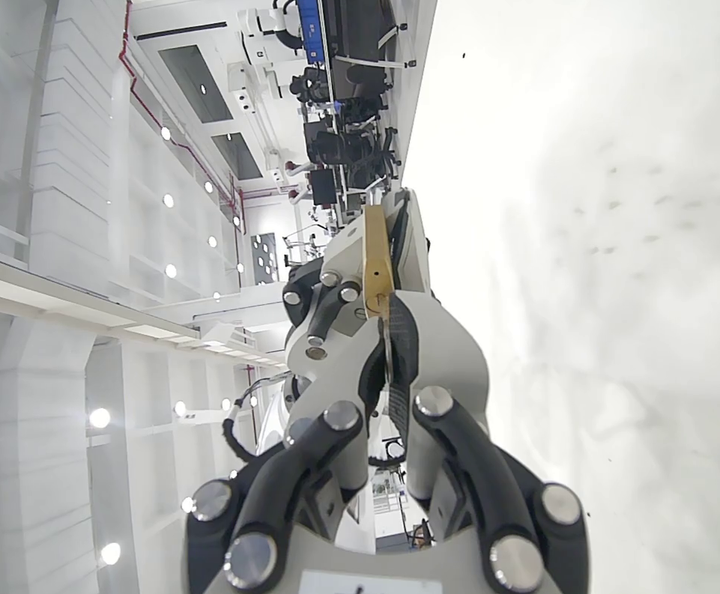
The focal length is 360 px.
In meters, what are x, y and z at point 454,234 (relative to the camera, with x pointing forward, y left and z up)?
(0.439, -0.119, 0.078)

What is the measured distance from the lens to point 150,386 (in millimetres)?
4202

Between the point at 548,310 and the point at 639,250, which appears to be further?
the point at 548,310

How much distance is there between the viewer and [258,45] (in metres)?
3.538

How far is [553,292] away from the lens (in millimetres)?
250

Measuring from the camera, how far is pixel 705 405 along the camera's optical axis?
14.4 cm

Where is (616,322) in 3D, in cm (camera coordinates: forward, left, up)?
(19.2, -14.5, -1.4)

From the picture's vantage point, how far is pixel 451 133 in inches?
15.26

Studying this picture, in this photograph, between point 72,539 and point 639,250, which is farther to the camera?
point 72,539

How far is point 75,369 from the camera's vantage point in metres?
3.165

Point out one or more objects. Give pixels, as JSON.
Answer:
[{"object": "lock", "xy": [375, 254]}, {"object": "thin silver key", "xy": [387, 347]}]

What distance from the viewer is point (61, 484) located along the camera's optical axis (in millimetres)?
2763

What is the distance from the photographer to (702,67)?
0.396ft

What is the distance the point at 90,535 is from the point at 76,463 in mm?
633

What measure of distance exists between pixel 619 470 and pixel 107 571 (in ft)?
14.746

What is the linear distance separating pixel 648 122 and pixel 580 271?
0.091 meters

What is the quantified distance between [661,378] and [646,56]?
14.8 centimetres

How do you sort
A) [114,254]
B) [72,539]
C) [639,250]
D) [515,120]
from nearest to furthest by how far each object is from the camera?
[639,250] → [515,120] → [72,539] → [114,254]
